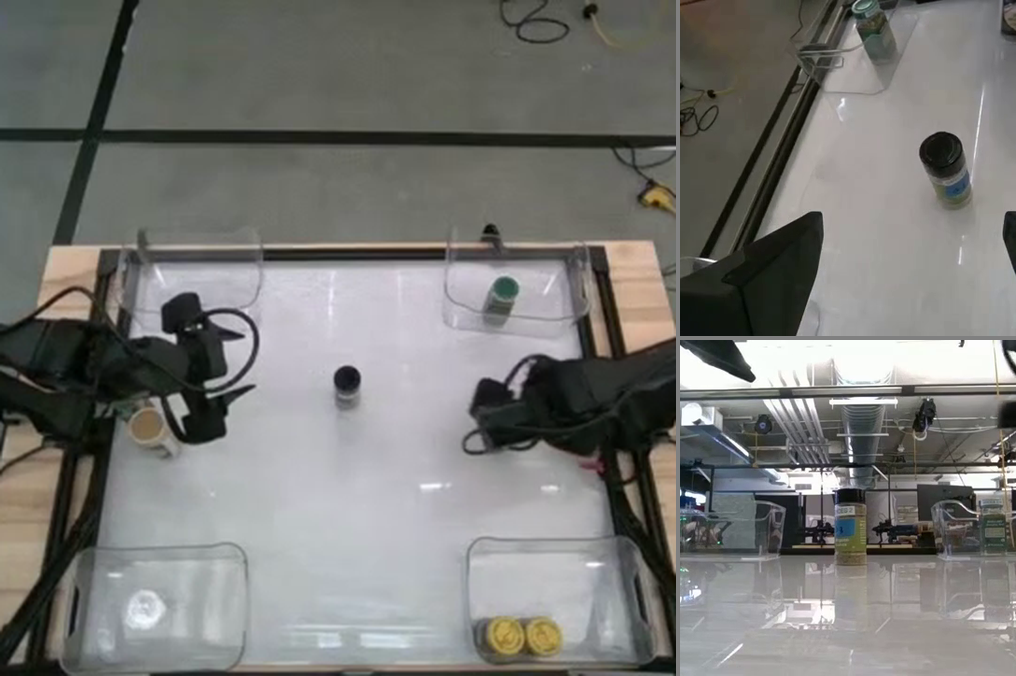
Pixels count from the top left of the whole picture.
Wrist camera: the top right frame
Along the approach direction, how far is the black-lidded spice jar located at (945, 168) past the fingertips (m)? 0.188 m
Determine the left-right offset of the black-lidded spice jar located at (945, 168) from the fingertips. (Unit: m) right: 0.048 m
